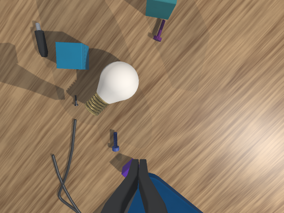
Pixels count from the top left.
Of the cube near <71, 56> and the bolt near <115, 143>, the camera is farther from the bolt.
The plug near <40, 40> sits 0.250 meters from the camera.
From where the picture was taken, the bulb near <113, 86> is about 0.222 meters away.
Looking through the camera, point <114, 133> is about 0.280 meters away.
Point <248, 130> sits 0.290 meters from the camera.
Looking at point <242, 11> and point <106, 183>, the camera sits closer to point <242, 11>.
